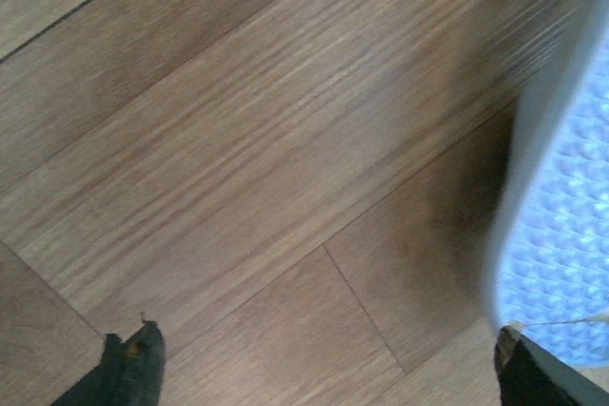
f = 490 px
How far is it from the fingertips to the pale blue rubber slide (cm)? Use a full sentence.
The distance separating the pale blue rubber slide from the fingertips is 17.3 cm.

